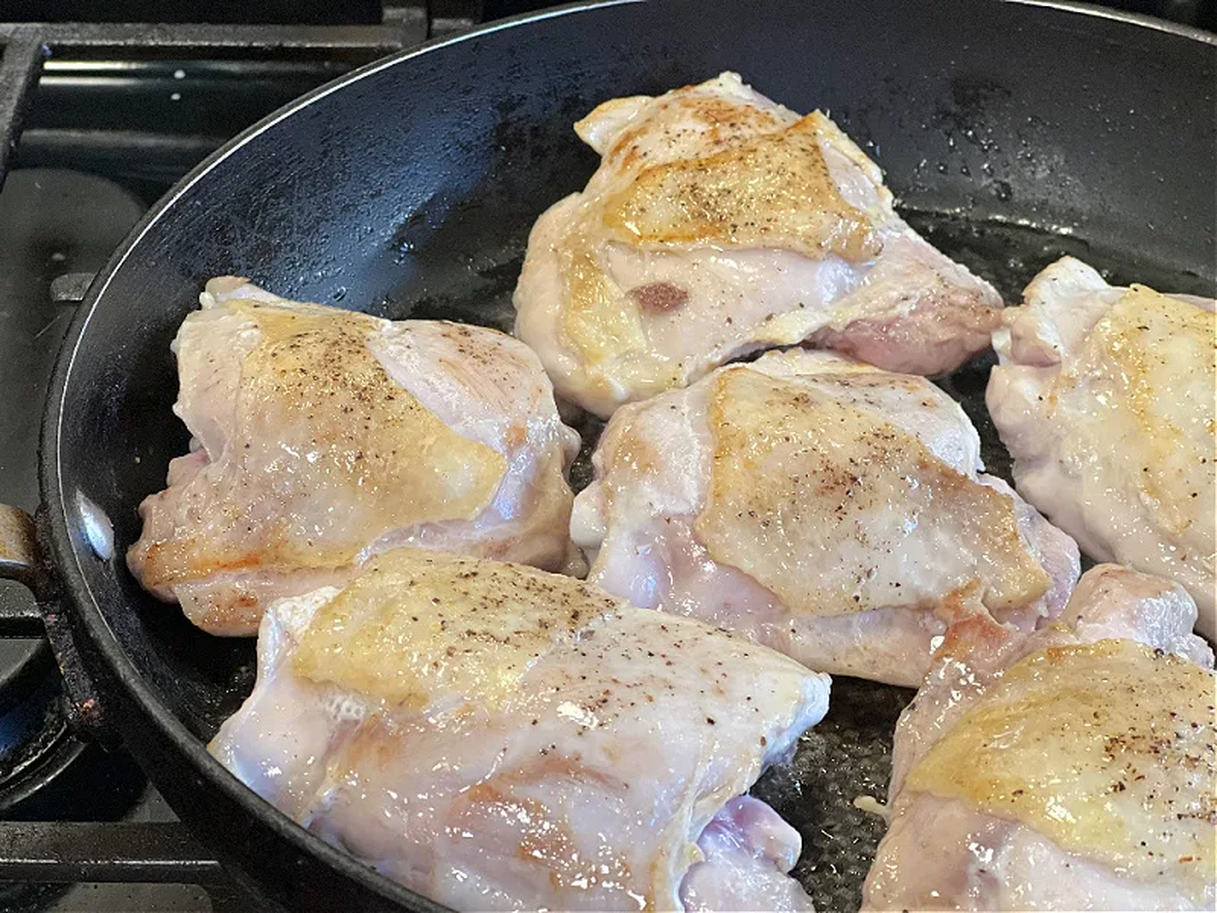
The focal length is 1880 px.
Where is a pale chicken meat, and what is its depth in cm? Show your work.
Position in the image: (813, 515)
Endpoints: (598, 473), (1077, 560)
Size in the image = √((1077 - 598)² + (560 - 473)²) = 487 px
True size ≈ 11.5 cm
Depth = focal length × true size / size in the image = 1880 × 11.5 / 487 = 44.4 cm
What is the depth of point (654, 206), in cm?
49.7
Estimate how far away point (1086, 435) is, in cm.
46.9
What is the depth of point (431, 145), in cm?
55.8
